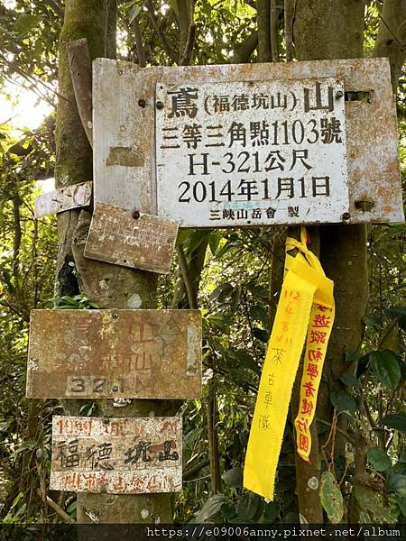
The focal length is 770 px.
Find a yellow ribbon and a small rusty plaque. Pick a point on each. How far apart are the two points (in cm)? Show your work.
Yellow ribbon: pixel (284, 365), depth ≈ 115.0 cm
Small rusty plaque: pixel (115, 354), depth ≈ 114.9 cm
Difference in the image plane ≈ 25.1 cm
Depth difference = 115.0 − 114.9 = 0.1 cm
Distance = √(difference in the image plane² + depth difference²) = √(25.1² + 0.1²) = 25.1 cm
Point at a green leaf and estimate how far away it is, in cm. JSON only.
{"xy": [331, 498], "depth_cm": 110.5}
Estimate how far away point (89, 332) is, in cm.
115.3
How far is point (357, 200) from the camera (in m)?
1.189
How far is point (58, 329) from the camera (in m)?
1.150
